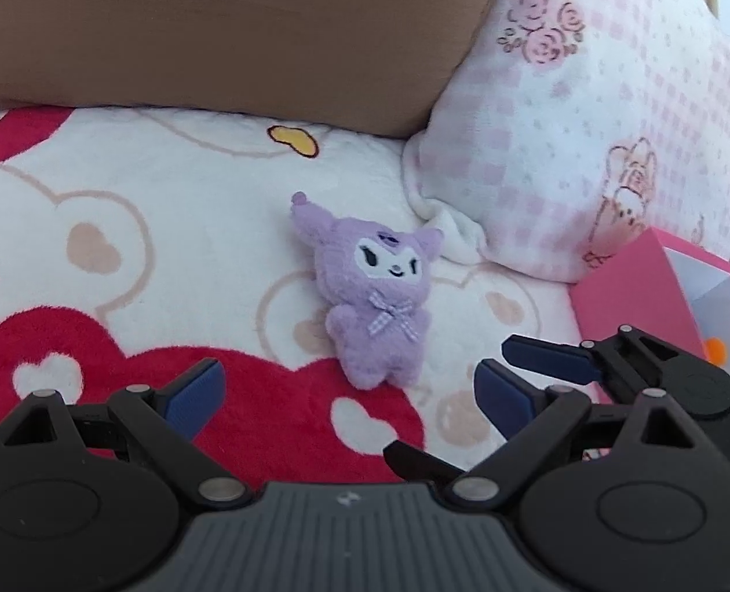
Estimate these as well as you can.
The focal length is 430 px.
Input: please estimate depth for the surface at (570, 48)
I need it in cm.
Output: 27.7 centimetres
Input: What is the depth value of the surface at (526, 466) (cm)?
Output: 6.7 centimetres
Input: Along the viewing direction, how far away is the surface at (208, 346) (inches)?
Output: 8.5 inches
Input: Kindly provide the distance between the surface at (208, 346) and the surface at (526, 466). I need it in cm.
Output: 18.4 centimetres
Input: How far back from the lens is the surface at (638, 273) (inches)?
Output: 12.1 inches
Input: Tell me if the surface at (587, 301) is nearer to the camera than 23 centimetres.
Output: no
